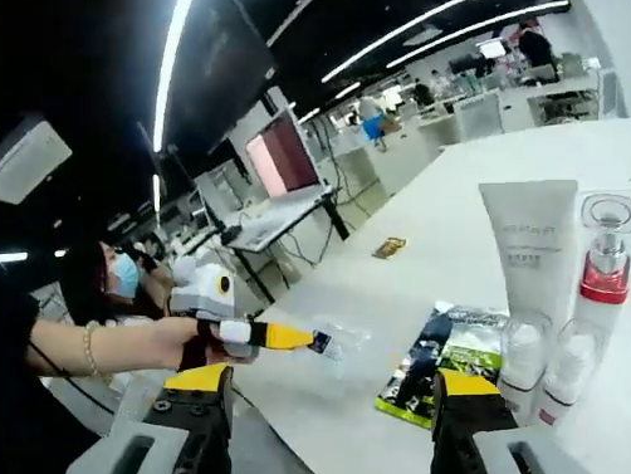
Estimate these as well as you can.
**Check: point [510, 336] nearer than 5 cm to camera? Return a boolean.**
false

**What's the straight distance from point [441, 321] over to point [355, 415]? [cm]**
approx 15.2 cm

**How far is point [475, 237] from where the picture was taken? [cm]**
Its depth is about 40.2 cm.

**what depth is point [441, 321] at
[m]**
Depth: 0.286 m.

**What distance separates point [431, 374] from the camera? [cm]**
Around 23.0 cm.

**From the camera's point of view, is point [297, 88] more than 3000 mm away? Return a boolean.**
true

